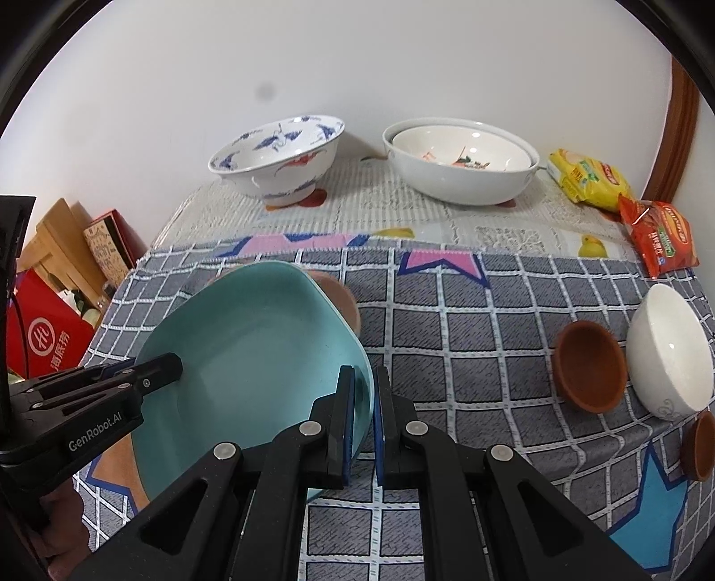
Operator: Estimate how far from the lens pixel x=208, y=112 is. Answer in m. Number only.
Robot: 0.326
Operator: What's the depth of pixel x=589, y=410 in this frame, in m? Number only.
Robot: 0.124
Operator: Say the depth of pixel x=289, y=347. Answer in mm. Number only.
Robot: 151
